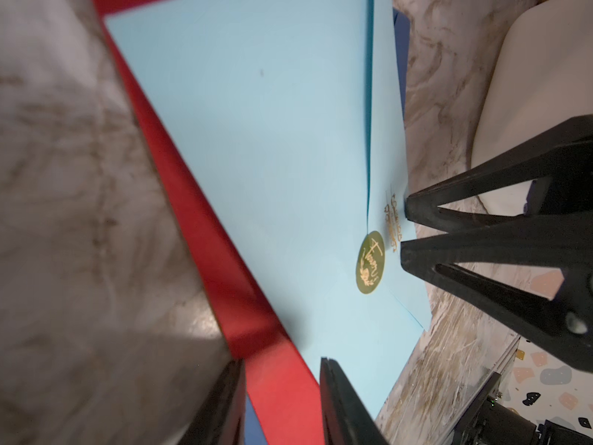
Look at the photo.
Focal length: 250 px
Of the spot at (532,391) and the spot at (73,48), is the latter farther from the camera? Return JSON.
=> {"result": false}
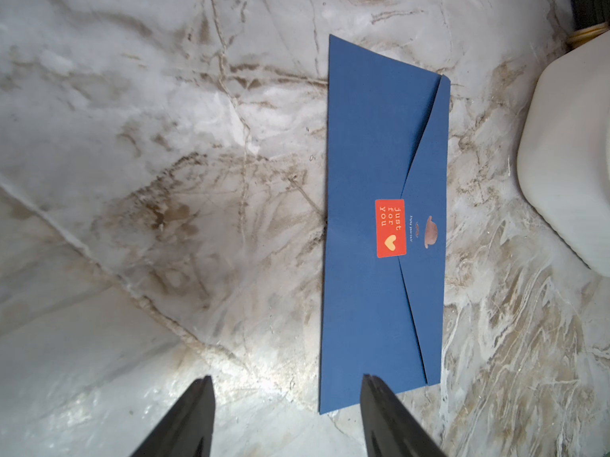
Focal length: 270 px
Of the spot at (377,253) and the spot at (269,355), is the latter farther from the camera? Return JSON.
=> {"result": false}
